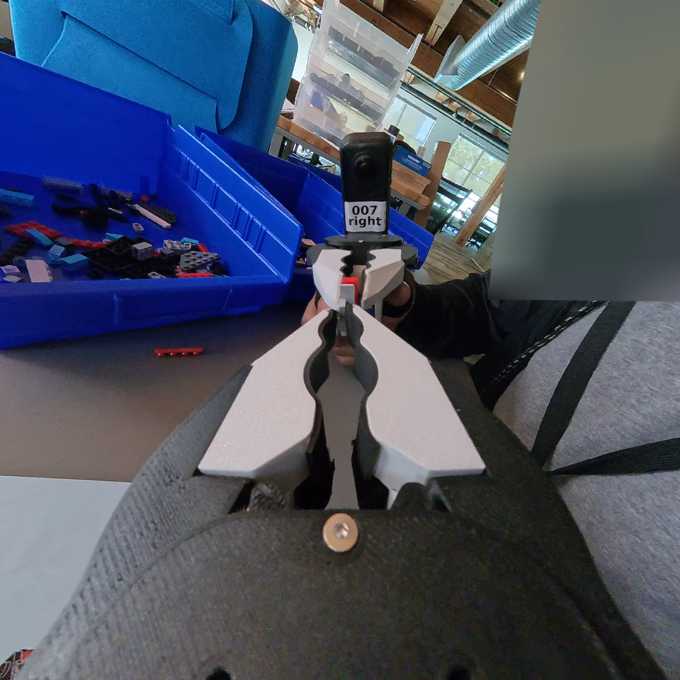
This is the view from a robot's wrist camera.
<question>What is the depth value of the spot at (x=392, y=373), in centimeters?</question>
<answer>9.1</answer>
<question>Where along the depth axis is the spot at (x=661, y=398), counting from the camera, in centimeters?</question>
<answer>17.1</answer>
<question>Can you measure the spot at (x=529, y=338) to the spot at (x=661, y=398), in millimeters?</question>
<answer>138</answer>
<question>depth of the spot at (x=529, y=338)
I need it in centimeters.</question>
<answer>30.3</answer>
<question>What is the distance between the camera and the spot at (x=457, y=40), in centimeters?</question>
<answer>449.2</answer>
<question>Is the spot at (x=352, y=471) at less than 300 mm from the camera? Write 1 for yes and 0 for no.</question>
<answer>1</answer>
